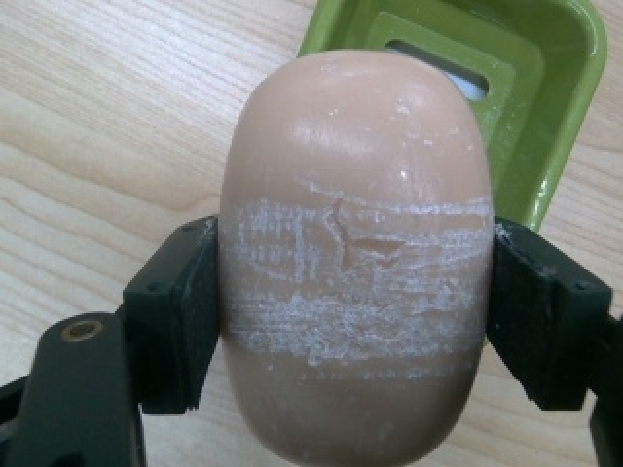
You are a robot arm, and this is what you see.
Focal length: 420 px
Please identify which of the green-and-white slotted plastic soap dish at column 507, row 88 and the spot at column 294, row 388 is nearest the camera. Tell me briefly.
The spot at column 294, row 388, it seems.
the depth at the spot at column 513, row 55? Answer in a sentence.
It's about 15 centimeters away.
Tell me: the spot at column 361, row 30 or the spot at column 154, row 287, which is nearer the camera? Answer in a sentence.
The spot at column 154, row 287 is nearer the lens.
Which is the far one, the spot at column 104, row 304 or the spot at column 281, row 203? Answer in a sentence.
I think the spot at column 104, row 304.
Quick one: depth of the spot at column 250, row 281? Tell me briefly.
Depth: 7 centimeters.
